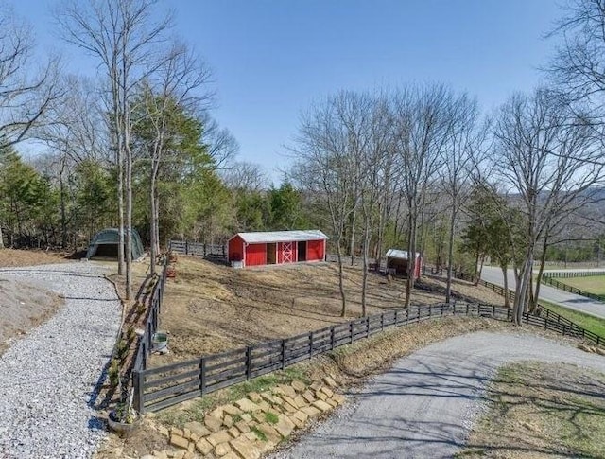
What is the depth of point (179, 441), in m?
6.770
